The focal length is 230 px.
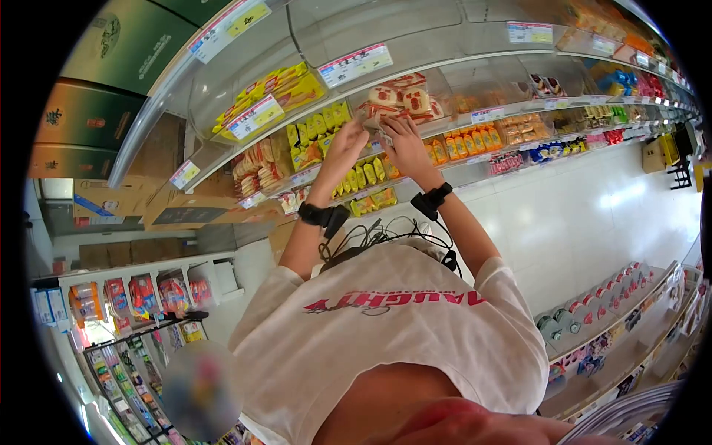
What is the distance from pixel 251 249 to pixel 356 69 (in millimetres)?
1958

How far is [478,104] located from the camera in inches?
30.15

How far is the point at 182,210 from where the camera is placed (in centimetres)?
61.4

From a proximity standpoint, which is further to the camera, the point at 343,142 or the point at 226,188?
the point at 226,188

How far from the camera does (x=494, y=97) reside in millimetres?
734

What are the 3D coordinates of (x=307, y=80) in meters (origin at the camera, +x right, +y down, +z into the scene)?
(-0.102, -0.234, 0.297)

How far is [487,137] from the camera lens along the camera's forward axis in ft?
2.474

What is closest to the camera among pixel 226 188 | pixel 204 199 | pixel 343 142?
pixel 343 142

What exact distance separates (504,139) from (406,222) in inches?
24.45

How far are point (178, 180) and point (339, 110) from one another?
48.5 cm

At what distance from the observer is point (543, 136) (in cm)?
71.1

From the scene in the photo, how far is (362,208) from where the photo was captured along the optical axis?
44.52 inches

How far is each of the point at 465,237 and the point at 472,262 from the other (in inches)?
2.32

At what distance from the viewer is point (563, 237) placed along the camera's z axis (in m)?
1.278

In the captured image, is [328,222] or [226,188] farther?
[226,188]

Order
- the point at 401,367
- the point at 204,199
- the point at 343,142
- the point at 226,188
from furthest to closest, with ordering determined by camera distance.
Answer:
the point at 226,188 → the point at 204,199 → the point at 343,142 → the point at 401,367

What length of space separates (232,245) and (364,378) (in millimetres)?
2353

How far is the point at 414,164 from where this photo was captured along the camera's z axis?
46.4 cm

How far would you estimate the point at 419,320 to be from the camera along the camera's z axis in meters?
0.263

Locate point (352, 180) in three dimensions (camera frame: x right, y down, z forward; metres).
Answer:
(-0.077, -0.184, 0.866)

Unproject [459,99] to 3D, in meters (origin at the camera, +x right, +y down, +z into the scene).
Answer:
(0.357, -0.521, 0.772)

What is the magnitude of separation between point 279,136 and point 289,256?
0.423 m
